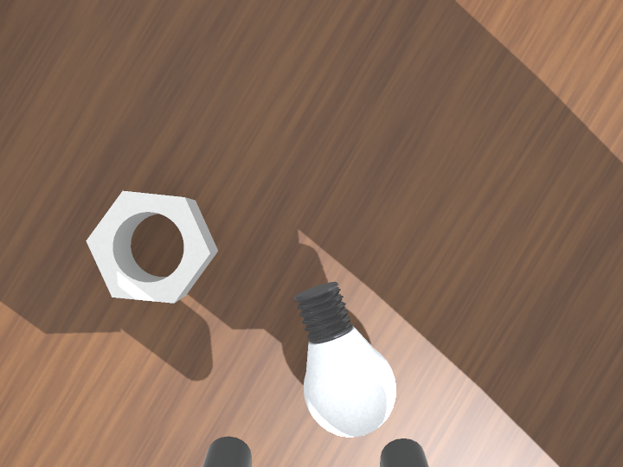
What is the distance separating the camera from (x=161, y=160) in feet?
0.444

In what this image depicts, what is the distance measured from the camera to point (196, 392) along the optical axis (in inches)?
5.38

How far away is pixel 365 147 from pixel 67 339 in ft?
0.310

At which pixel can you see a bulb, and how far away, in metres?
(343, 367), 0.118 metres

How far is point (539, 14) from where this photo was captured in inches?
5.46

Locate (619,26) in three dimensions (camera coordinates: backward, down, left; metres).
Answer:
(-0.140, -0.057, -0.084)

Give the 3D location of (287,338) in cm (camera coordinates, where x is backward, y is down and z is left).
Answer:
(-13.7, 2.8, 0.6)

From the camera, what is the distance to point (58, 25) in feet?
0.440

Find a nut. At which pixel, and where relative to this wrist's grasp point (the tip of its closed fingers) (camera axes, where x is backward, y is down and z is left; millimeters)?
(120,256), offset (-18, -44, 48)

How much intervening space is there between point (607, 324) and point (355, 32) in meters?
0.106

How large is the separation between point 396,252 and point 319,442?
0.182 ft

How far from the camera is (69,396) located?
135 millimetres

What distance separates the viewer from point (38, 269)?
0.135m

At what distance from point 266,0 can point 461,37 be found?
0.054m

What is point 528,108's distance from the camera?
0.139 metres

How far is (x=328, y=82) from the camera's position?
0.449 ft
